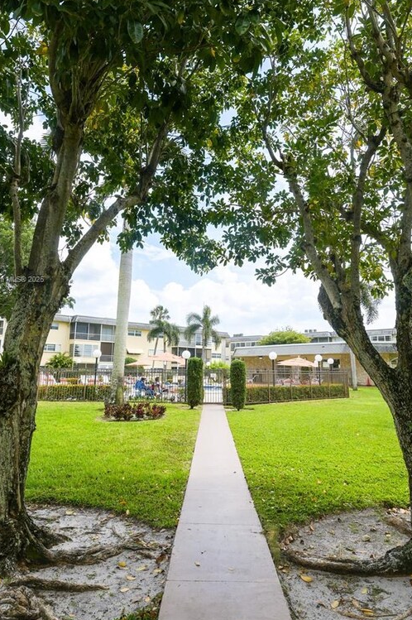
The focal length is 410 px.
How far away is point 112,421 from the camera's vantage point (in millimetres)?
13412

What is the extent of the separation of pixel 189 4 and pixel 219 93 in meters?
3.15

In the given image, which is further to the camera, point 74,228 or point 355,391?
point 355,391

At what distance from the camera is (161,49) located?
329 cm

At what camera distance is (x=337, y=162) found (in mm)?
6327

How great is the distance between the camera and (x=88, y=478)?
709 cm

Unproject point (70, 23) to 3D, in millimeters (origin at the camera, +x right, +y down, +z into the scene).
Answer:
(-864, -1827, 2455)

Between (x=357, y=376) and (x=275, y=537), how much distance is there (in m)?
36.2

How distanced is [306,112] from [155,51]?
4.07 metres

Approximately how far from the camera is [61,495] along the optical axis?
6.16 m

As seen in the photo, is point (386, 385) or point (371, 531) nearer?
point (386, 385)

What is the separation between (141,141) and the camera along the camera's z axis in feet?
17.5

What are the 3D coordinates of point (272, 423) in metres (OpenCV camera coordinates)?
(2.20, 3.71, 13.81)

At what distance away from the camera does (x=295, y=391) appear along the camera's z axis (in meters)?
22.9

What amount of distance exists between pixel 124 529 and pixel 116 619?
190cm

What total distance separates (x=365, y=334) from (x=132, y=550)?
3.39 m

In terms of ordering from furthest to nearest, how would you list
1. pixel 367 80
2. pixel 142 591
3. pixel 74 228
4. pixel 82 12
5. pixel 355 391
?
pixel 355 391, pixel 74 228, pixel 367 80, pixel 142 591, pixel 82 12

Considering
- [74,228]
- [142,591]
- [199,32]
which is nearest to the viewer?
[199,32]

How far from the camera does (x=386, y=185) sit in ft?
20.9

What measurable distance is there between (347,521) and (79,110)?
5.88 meters

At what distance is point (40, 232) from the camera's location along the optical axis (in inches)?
166

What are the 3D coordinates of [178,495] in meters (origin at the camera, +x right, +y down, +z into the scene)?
(-0.41, 2.71, 6.20)

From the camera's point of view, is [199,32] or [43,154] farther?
[43,154]
